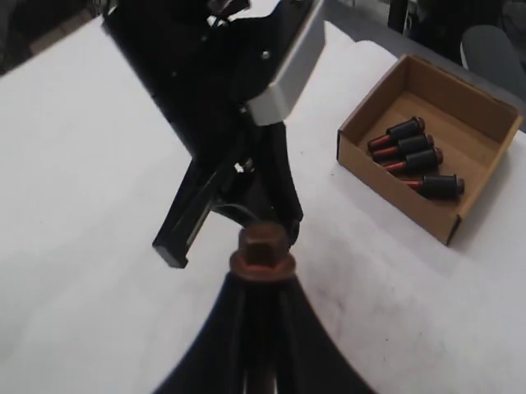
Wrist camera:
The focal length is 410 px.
Please work out how wide the cardboard box is. Answer in metres.
=> 0.147m
Estimate the camera's range to the cardboard box. Answer in metres.
=> 0.476m
